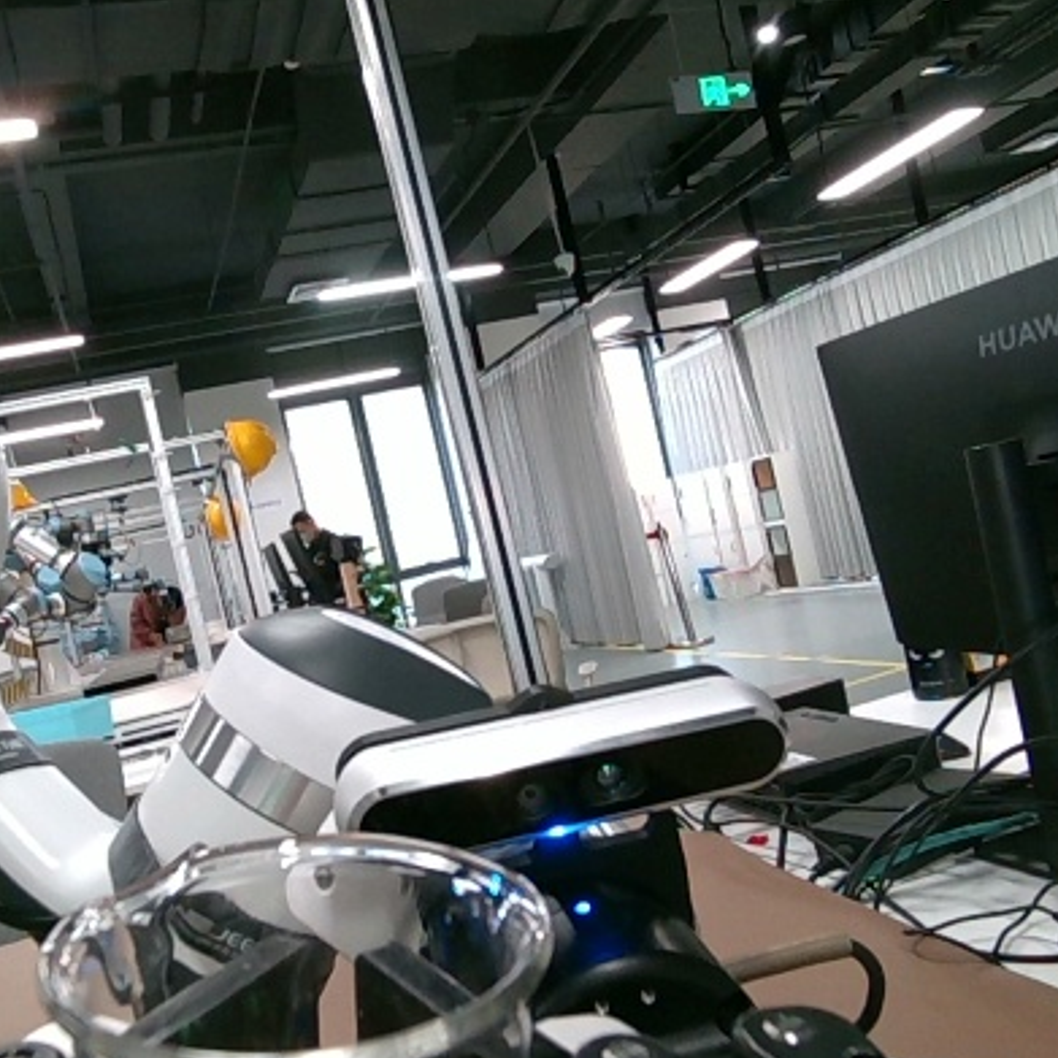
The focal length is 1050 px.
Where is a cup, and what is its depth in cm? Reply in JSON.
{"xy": [293, 1018], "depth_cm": 13.2}
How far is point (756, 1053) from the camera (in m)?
0.101
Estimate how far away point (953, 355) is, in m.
0.873
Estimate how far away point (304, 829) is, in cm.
29.1
